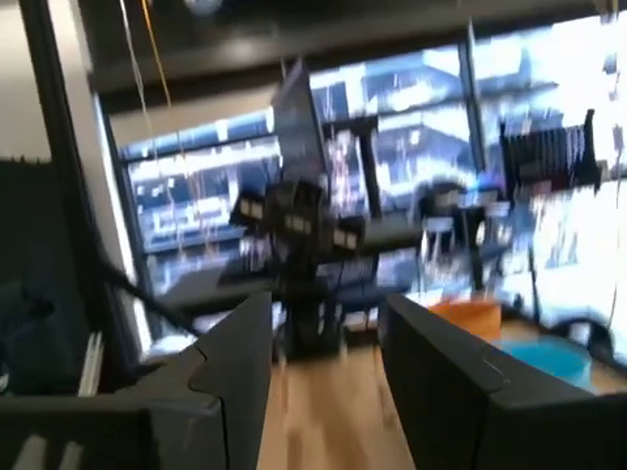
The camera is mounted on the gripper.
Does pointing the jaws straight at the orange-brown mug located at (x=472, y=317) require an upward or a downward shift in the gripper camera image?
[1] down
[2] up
1
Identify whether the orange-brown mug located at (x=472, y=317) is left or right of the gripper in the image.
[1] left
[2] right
2
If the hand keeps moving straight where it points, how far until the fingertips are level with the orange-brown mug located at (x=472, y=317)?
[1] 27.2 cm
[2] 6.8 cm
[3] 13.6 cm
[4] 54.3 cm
1
